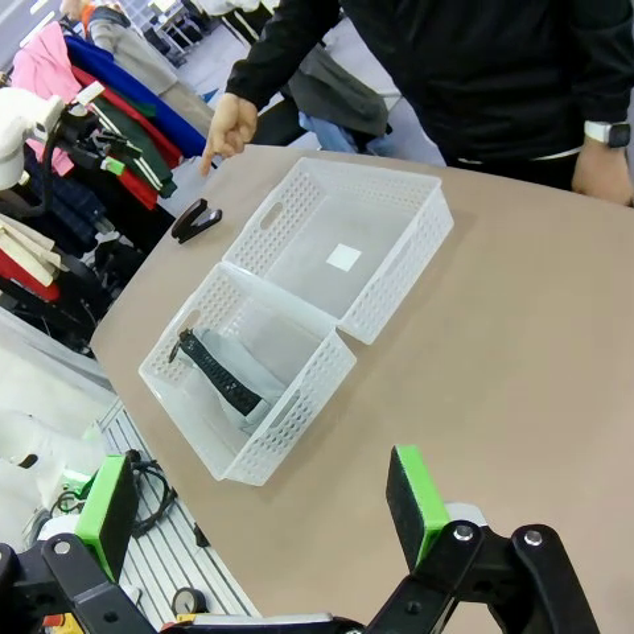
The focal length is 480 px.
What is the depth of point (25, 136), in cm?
83.4
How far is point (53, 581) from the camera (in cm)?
8.5
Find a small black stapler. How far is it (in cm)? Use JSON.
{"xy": [194, 223], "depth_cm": 100.9}
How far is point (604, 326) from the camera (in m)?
0.374
